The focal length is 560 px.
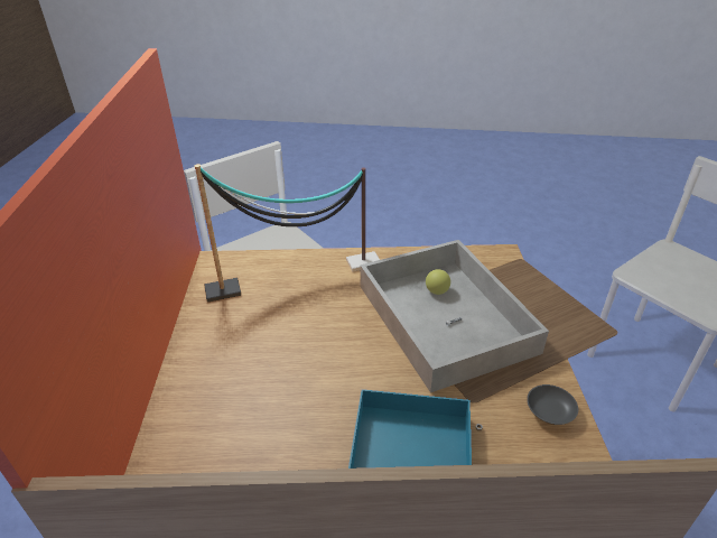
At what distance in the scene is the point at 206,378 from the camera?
1.269 m

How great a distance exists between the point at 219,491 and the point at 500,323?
2.800 feet

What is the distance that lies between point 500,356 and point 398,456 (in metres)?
0.334

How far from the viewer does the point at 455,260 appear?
5.221 ft

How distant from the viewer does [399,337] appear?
1.330 meters

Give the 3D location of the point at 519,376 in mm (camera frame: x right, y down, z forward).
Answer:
(365, 243, 1265)

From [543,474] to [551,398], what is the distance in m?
0.473

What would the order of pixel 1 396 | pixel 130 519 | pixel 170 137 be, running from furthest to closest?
1. pixel 170 137
2. pixel 130 519
3. pixel 1 396

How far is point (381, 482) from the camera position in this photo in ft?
2.505

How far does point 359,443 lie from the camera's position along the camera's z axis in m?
1.126

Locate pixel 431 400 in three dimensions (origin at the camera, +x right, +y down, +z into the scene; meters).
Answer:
(0.152, 0.273, 1.157)

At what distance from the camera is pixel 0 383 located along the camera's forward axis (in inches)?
27.72

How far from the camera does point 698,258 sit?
2.305 m

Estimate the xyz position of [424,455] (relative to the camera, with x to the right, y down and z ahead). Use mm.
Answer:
(130, 369, 1102)

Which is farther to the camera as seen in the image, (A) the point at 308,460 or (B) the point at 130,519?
(A) the point at 308,460

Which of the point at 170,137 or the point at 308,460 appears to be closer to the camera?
the point at 308,460

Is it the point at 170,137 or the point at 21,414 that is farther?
the point at 170,137

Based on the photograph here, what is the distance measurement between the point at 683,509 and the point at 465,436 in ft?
1.334

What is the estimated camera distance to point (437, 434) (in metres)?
1.141

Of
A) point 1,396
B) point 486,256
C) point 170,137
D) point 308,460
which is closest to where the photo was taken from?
point 1,396

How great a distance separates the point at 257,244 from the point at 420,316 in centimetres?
117.6

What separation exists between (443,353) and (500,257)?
0.443 meters

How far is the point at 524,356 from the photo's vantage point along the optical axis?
1.296 meters
